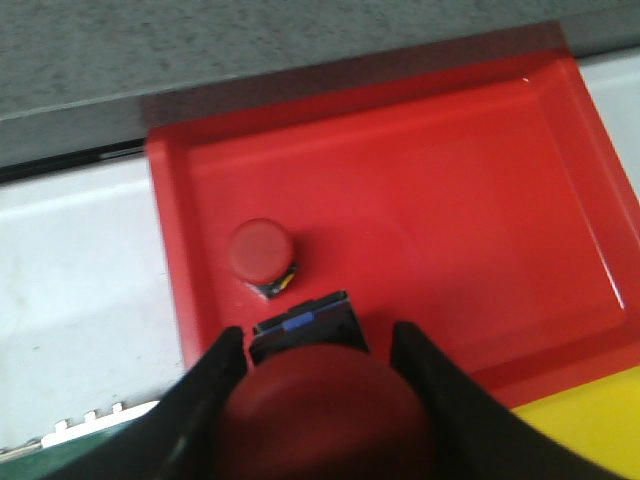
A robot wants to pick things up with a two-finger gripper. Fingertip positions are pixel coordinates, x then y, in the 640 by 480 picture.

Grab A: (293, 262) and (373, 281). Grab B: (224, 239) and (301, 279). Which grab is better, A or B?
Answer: B

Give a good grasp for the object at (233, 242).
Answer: [[212, 265], [308, 254]]

